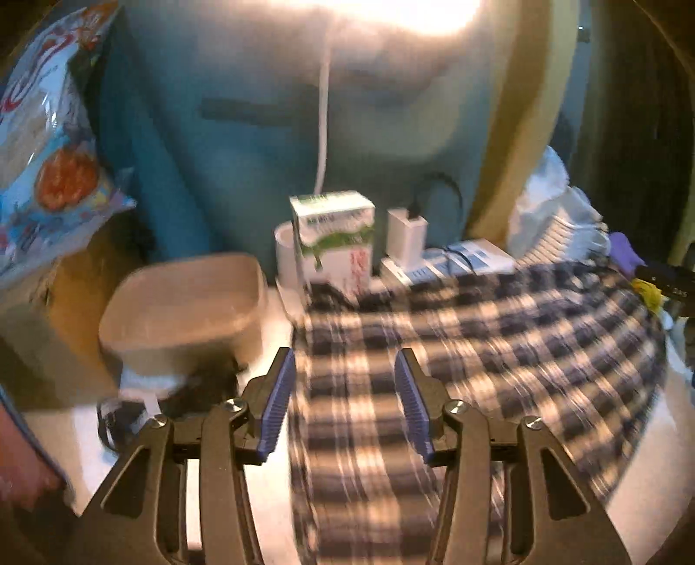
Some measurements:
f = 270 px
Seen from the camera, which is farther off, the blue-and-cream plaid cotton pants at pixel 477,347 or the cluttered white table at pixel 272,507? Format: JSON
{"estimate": "blue-and-cream plaid cotton pants"}
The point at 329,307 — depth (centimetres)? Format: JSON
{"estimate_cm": 24.0}
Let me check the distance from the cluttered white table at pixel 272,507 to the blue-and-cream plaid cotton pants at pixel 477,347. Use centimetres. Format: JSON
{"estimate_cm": 21.1}
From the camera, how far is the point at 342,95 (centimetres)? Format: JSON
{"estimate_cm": 17.6}
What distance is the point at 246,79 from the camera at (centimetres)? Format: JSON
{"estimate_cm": 15.2}
